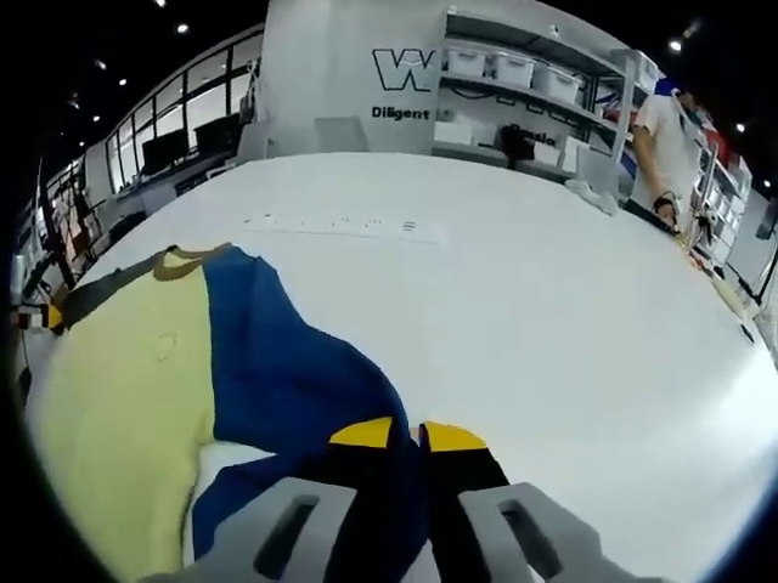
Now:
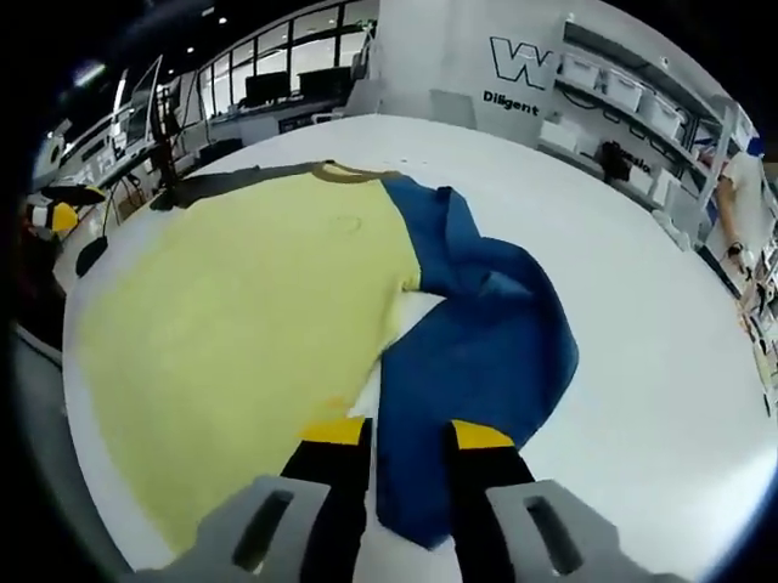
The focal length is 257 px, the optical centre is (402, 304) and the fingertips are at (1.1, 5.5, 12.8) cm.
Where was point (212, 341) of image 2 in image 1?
out of view
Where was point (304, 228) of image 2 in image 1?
[132, 361]
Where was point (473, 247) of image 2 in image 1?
[280, 348]
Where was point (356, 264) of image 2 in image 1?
[164, 408]
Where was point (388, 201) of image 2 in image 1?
[204, 296]
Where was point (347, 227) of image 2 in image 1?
[164, 351]
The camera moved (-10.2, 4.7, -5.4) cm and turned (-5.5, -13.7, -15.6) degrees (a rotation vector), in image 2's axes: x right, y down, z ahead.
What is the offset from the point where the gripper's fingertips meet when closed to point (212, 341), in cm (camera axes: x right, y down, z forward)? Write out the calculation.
Same point in image 1: out of view, so can't triangulate
Estimated depth ≈ 13.7 cm
Right of the camera ≈ -12.8 cm
Down from the camera ≈ 2.5 cm
From the fingertips = (right, down, depth) − fingertips = (-12.8, 2.5, 13.7) − (1.1, 5.5, 12.8) = (-13.9, -3.0, 0.9) cm
Would closing now pinch that exact spot? no
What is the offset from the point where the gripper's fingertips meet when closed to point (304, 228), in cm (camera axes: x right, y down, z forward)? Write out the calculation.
Same point in image 1: (132, 361)
Lens distortion: too large to triangulate
Estimated depth ≈ 22.4 cm
Right of the camera ≈ -9.3 cm
Down from the camera ≈ -7.2 cm
From the fingertips = (right, down, depth) − fingertips = (-9.3, -7.2, 22.4) − (1.1, 5.5, 12.8) = (-10.4, -12.7, 9.6) cm
Would closing now pinch that exact spot? no
